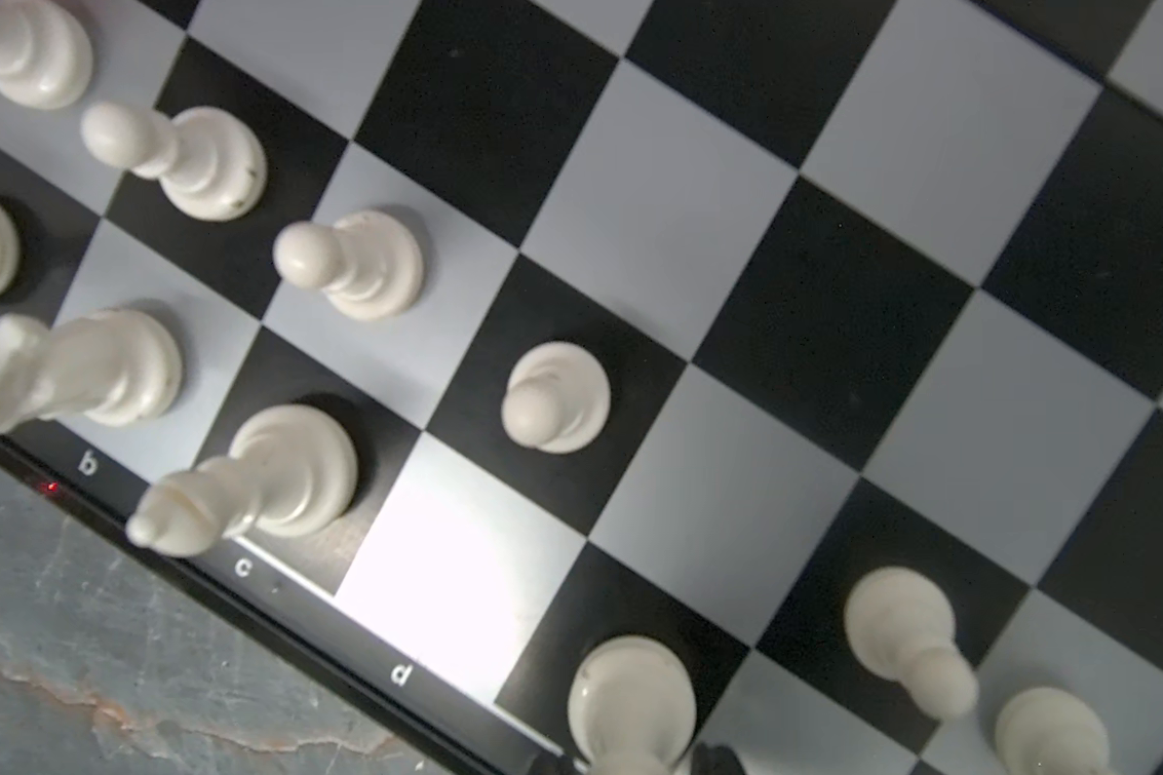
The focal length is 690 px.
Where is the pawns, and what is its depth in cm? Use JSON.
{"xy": [910, 631], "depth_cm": 10.0}
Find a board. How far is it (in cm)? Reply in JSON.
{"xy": [946, 226], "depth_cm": 10.4}
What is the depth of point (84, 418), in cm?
11.8
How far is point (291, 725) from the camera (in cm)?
13.8
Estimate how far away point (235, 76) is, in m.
0.111
